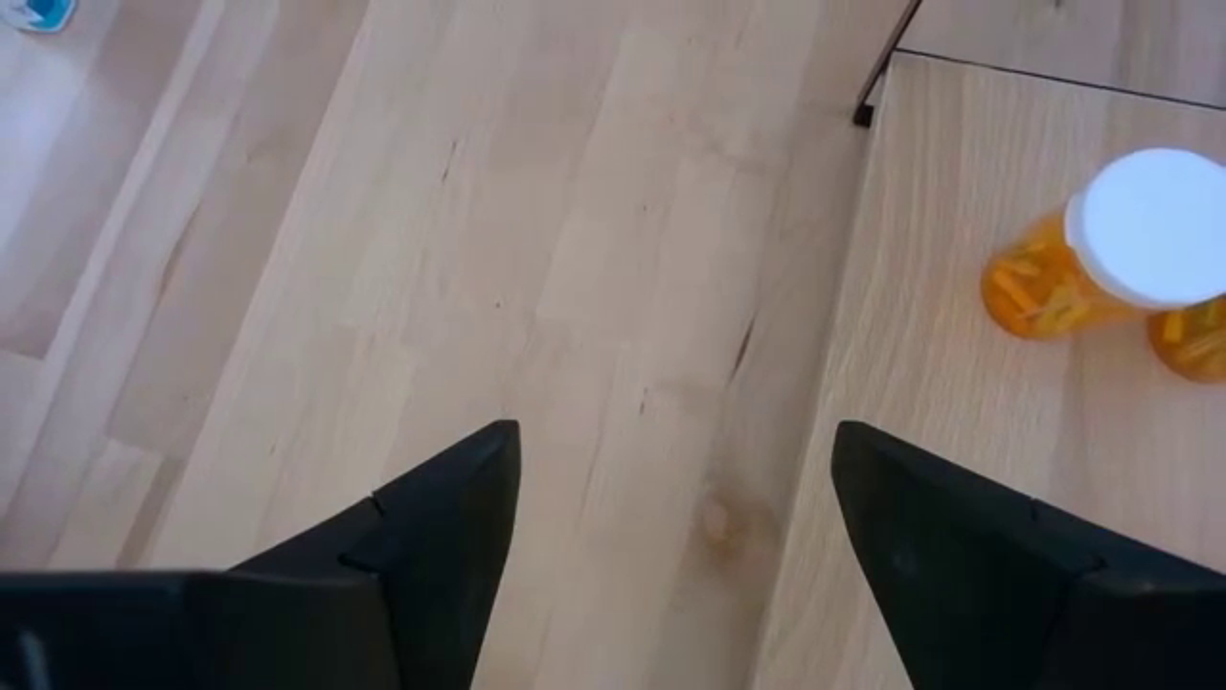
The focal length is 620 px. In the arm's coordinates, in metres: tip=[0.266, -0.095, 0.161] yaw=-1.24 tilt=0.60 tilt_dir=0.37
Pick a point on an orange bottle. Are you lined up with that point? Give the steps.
Orange bottle: pixel (1119, 248)
Where the gripper would land if lowered straight down: (655, 490)
Gap right in the picture ~ 0.128 m
Gap up in the picture ~ 0.061 m
Picture right, in the arm's axes = (cos(yaw), sin(yaw)) = (cos(-1.24), sin(-1.24)) = (0.325, -0.946)
Picture up, in the arm's axes = (-sin(yaw), cos(yaw)) = (0.946, 0.325)
Move = gap right * picture right + gap up * picture up = 0.128 * (0.325, -0.946) + 0.061 * (0.946, 0.325) = (0.099, -0.101) m
Goal = tip + move = (0.266, -0.095) + (0.099, -0.101) = (0.365, -0.196) m
Length of the move = sqrt(0.099**2 + (-0.101)**2) = 0.141 m
Lined up (within 0.02 m)? 0.141 >= 0.02, so no
